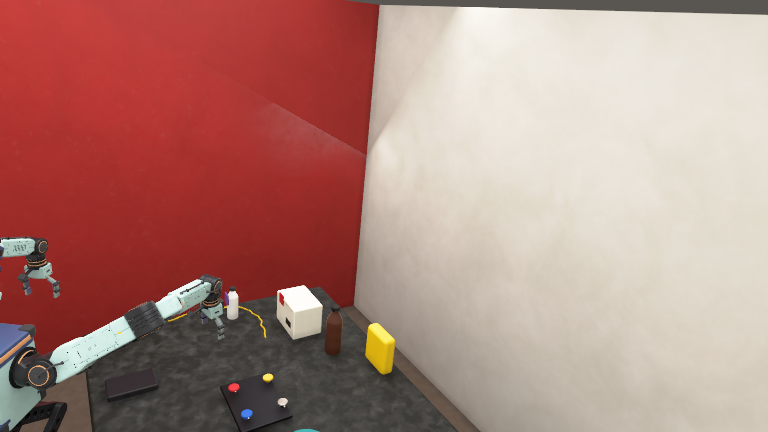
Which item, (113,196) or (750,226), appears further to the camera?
(113,196)

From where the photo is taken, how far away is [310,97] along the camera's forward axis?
3254 millimetres

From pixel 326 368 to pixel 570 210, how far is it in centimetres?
129.4

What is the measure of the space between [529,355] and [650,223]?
953 millimetres

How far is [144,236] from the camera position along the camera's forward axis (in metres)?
2.992

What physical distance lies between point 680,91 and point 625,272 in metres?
0.725

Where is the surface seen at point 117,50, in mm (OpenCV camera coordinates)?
(-1394, -866, 2589)

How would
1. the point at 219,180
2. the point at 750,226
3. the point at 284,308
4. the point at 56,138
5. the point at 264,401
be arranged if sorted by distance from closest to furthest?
the point at 750,226
the point at 264,401
the point at 284,308
the point at 56,138
the point at 219,180

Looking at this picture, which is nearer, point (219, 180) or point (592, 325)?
point (592, 325)

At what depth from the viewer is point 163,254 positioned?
309.2 centimetres

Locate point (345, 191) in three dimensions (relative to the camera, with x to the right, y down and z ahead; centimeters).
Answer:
(-28.4, -18.1, 365.7)

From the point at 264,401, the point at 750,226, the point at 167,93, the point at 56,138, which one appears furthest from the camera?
the point at 167,93

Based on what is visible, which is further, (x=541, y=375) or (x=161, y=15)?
(x=161, y=15)

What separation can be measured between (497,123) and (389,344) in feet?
4.033

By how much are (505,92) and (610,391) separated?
1.457 metres

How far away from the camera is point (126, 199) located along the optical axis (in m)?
2.865

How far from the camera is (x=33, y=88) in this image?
8.055 ft

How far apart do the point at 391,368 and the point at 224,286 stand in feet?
5.450

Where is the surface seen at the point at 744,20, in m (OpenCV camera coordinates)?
(1.151, -0.624, 1.581)

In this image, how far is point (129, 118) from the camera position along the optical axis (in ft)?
8.952

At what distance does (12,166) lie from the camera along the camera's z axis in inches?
99.19

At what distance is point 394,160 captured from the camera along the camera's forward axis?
334.7cm

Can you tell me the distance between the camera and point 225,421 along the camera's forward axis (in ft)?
6.074
